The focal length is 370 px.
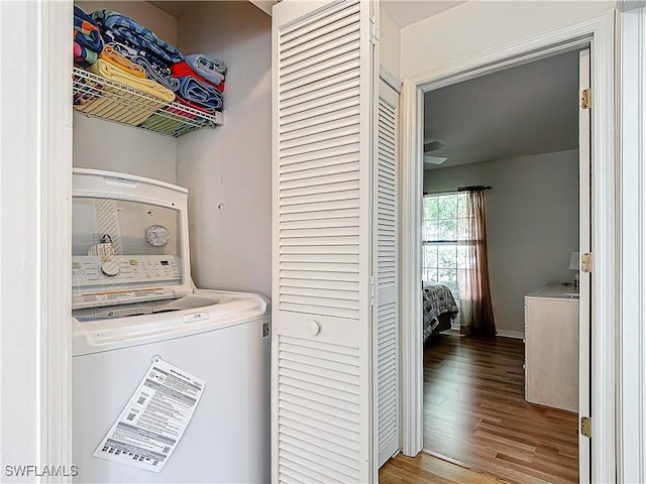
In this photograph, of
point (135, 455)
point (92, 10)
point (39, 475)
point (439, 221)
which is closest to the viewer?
point (39, 475)

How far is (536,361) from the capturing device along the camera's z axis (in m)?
2.82

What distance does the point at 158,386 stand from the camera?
111 centimetres

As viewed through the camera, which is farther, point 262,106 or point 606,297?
point 262,106

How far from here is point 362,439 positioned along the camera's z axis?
46.4 inches

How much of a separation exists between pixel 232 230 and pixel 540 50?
5.46 feet

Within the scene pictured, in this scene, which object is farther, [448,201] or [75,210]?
[448,201]

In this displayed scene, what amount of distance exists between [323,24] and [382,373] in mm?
1579

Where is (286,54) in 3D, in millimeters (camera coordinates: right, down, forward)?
(-139, -709, 1389)

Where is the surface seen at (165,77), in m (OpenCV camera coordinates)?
(-0.73, -0.76, 1.69)

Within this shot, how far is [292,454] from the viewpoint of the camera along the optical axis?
135cm

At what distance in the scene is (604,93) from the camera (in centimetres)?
147

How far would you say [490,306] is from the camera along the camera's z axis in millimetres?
5035

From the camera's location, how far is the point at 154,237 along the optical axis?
172 cm

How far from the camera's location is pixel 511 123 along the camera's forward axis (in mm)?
3570

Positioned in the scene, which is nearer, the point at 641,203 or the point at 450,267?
the point at 641,203

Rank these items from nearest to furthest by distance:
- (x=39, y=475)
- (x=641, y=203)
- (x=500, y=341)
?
(x=39, y=475)
(x=641, y=203)
(x=500, y=341)

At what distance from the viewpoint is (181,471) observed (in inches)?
46.5

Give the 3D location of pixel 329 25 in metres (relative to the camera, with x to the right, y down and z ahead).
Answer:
(0.02, -0.74, 1.26)

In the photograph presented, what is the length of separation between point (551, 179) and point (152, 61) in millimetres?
4822

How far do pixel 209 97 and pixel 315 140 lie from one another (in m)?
0.87

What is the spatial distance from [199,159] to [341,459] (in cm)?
162

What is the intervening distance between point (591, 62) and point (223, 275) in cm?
193
